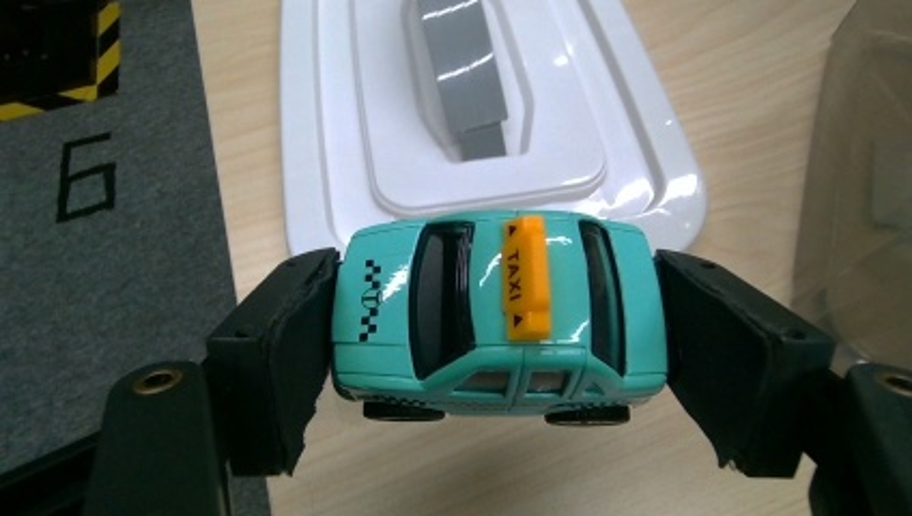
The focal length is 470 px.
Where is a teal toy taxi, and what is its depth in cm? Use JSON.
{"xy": [497, 319], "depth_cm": 7.9}
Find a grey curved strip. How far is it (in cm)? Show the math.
Location: (454, 24)
Endpoints: (436, 84), (495, 69)
Span in the image = √((495 - 436)² + (84 - 69)²) = 61 px
Actual span ≈ 2.3 cm
Depth = focal length · actual span / span in the image = 470 · 2.3 / 61 = 17.7 cm
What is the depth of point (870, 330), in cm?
17.3
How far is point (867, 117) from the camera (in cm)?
21.7
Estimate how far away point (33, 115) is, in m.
1.05
